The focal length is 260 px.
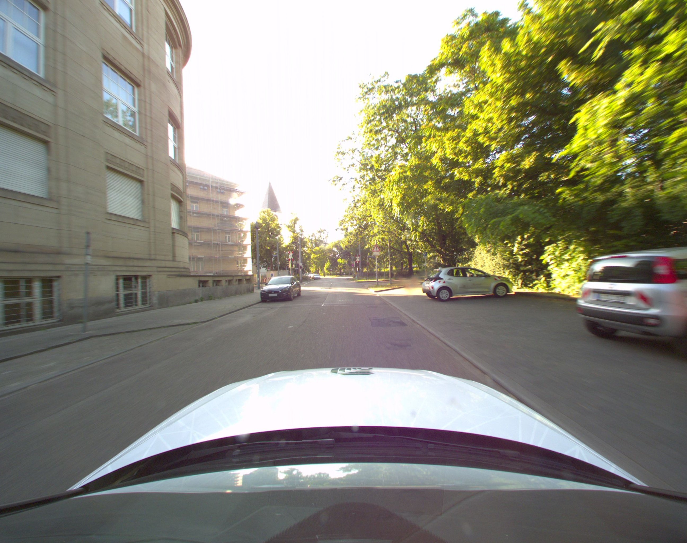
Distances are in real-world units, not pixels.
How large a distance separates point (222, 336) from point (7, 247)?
6.41 meters

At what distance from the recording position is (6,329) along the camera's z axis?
22.5 ft

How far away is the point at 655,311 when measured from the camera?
372cm

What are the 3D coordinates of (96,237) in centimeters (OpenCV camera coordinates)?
(-901, -113, 919)

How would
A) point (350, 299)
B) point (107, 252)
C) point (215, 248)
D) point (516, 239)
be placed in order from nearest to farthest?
point (107, 252)
point (516, 239)
point (350, 299)
point (215, 248)

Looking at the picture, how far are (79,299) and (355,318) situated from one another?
910 centimetres

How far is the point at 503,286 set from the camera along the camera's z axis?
11.4 m

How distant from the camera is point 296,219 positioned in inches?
2395

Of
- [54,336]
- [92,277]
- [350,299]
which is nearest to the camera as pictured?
[54,336]

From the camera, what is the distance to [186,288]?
1362cm

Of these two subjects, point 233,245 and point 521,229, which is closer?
point 521,229

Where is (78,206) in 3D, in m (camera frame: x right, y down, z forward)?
(-9.05, -2.10, 8.62)

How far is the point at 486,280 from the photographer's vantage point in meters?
11.4

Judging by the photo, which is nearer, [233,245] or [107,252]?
[107,252]

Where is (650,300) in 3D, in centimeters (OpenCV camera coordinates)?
(446, 44, 379)

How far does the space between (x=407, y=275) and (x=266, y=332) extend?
32.0 metres

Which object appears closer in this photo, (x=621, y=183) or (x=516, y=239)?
(x=621, y=183)

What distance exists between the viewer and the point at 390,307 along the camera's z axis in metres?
10.9

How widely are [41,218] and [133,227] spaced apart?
3.17 meters

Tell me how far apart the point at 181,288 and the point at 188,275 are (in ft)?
4.24

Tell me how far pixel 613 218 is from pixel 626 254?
4.12 meters

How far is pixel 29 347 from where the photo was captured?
5.90 m

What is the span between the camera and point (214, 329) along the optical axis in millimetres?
7508
